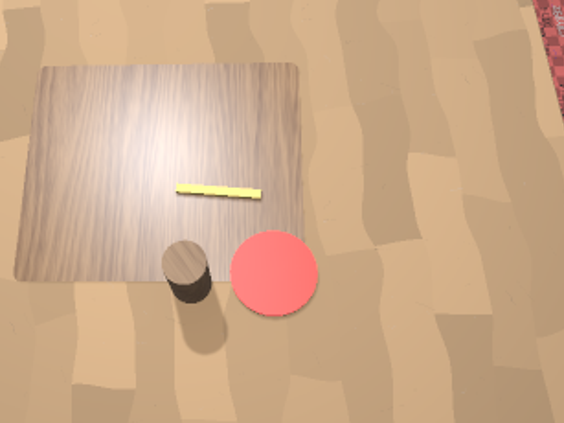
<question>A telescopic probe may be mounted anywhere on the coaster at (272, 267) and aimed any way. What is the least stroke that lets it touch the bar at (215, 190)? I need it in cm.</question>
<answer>4 centimeters</answer>
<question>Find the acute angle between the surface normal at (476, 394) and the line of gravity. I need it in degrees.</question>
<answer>0°</answer>
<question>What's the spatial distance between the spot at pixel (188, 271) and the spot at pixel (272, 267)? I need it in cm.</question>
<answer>11 centimeters</answer>
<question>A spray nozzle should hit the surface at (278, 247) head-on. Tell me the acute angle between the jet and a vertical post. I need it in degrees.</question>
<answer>0°</answer>
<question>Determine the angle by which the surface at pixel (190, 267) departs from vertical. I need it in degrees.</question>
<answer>89°</answer>
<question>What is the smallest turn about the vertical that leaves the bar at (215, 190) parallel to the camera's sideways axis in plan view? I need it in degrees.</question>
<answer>4°</answer>
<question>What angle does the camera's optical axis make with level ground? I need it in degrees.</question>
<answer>70°</answer>
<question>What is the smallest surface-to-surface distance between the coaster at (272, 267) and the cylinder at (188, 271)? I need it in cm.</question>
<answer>2 centimeters</answer>
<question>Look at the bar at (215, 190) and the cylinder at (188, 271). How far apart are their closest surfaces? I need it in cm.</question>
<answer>7 centimeters</answer>
